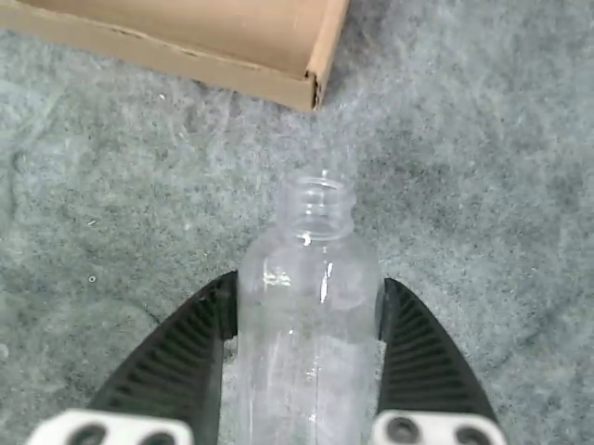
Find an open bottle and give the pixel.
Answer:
(316, 199)

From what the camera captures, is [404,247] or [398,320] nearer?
[398,320]

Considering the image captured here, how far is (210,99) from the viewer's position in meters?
0.17

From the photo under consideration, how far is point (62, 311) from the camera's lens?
18.3 centimetres

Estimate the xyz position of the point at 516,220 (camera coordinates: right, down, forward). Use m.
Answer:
(0.089, -0.001, 0.178)

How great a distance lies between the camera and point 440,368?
0.09 meters

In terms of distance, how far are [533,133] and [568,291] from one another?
0.228 ft

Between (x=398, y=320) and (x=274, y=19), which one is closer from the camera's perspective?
(x=398, y=320)

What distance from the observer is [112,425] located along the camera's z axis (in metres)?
0.07

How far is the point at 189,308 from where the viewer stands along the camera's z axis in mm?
111

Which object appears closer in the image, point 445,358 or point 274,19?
point 445,358

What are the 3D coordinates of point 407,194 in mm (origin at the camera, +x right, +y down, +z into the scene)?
(43, -12, 177)

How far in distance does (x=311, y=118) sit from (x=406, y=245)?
2.66 inches

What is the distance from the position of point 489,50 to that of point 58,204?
190 mm

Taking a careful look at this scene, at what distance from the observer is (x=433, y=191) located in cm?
17.7

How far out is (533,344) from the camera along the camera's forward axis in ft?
0.60

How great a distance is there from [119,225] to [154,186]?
0.02 metres

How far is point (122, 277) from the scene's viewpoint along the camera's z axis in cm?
18.2
